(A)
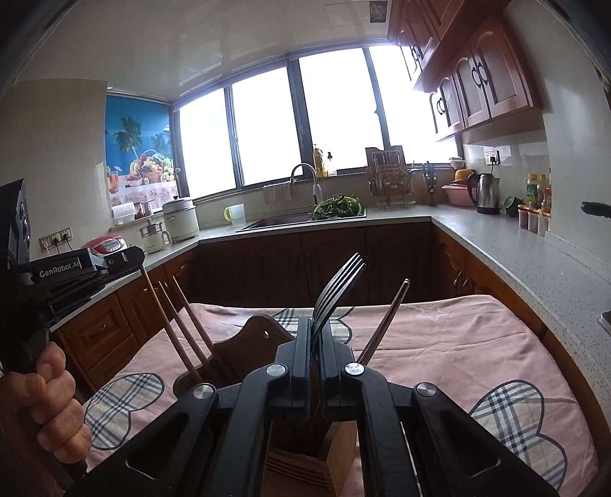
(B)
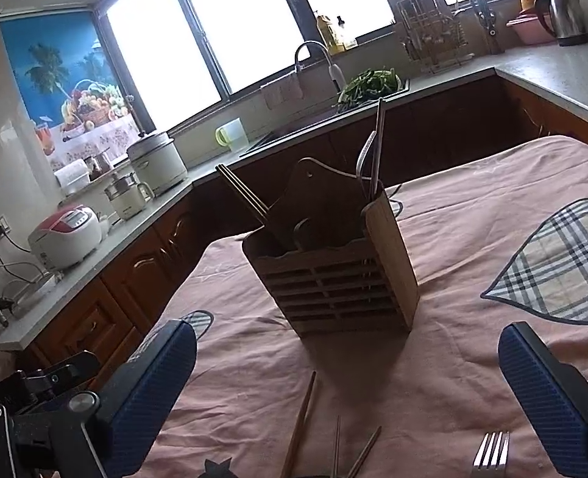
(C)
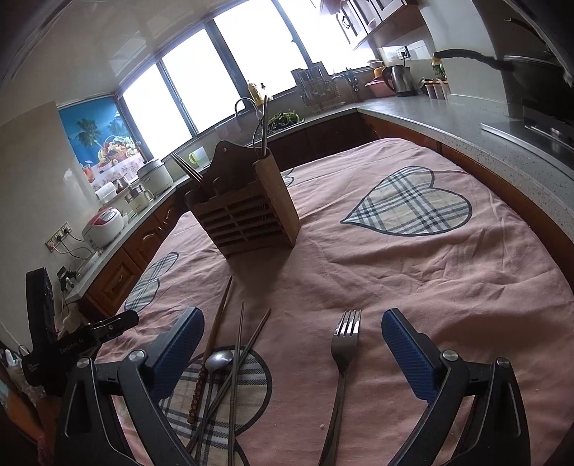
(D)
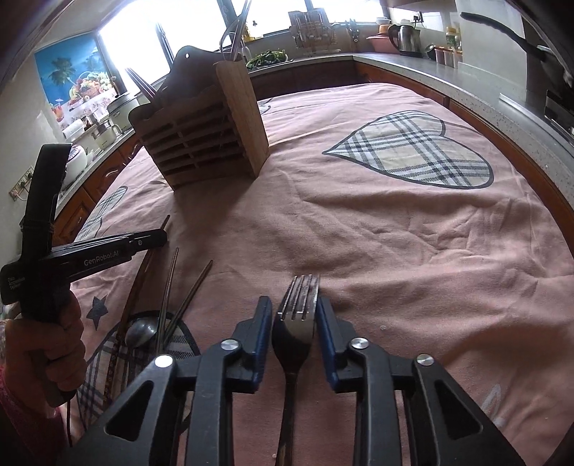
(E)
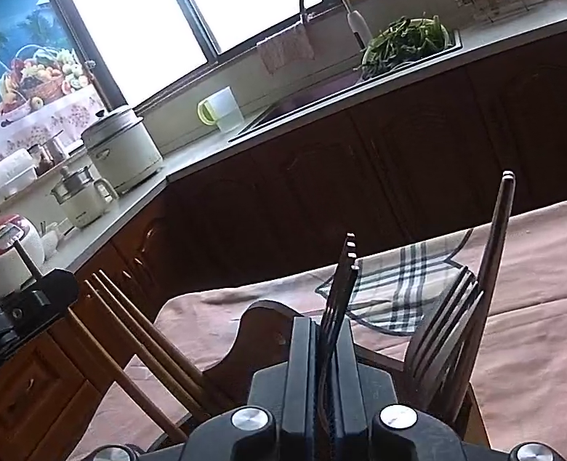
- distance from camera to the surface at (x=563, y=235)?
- 36.9 cm.
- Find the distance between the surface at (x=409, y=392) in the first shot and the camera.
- 6.9 cm.
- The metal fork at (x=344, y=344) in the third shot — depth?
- 17.2 cm.
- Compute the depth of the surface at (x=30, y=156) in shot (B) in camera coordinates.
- 151.1 cm.
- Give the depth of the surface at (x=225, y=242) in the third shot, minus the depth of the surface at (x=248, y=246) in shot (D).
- 19.8 cm.
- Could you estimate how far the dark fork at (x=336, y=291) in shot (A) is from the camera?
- 11.8 cm.
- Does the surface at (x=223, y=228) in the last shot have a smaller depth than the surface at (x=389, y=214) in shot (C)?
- No.
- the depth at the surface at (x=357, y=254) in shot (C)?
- 26.3 cm.
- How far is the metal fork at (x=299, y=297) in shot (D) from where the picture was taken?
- 12.0 cm.
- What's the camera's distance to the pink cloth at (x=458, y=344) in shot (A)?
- 31.9 cm.
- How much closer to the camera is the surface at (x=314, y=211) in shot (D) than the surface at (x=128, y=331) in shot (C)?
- 14.6 cm.
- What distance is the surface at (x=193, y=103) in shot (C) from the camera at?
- 175.0 cm.
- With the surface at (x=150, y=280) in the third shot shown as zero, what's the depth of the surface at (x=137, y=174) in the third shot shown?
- 102.5 cm.
